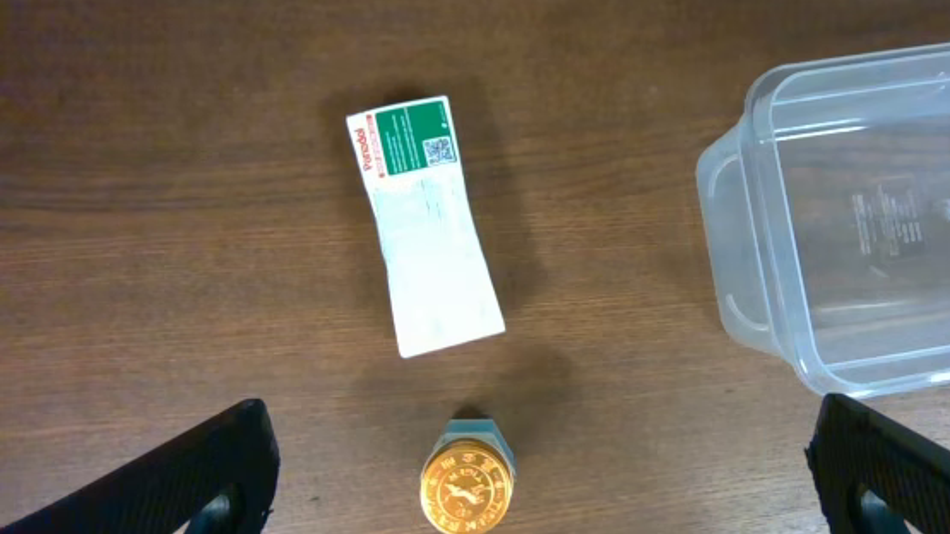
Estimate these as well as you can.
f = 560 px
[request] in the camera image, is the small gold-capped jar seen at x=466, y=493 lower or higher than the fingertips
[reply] Lower.
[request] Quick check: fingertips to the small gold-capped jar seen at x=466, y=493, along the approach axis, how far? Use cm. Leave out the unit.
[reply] 9.0
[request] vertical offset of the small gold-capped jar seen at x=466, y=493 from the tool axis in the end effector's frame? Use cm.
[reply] down 12.9
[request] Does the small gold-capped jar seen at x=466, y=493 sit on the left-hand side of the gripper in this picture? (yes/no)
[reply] Yes.
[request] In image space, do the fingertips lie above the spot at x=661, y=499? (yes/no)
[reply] Yes.
